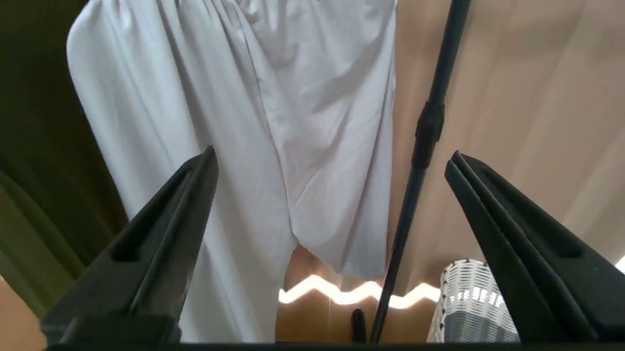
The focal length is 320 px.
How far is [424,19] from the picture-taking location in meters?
0.649

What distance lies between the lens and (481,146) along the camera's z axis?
77.4 centimetres
